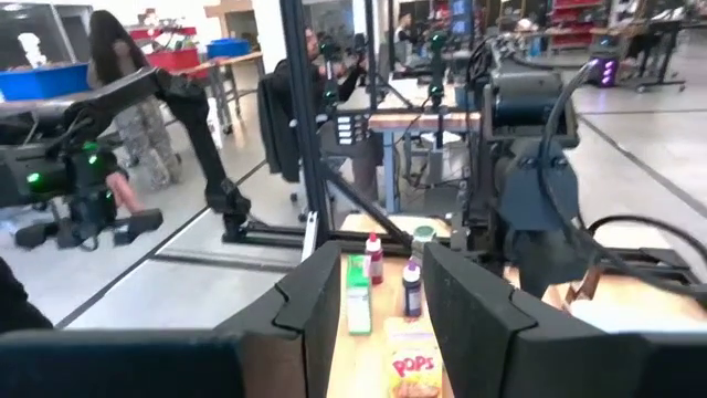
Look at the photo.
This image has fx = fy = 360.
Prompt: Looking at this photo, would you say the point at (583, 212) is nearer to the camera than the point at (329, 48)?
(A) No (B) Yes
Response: A

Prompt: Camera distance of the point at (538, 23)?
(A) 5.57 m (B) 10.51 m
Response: A

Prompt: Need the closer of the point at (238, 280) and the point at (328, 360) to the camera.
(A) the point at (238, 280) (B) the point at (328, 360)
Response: B

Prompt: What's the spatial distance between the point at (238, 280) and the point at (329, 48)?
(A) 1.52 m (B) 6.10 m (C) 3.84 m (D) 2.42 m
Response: A

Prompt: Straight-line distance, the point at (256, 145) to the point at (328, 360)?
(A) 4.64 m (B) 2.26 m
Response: A

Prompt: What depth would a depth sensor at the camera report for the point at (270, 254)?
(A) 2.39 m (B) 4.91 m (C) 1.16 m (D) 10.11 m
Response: A

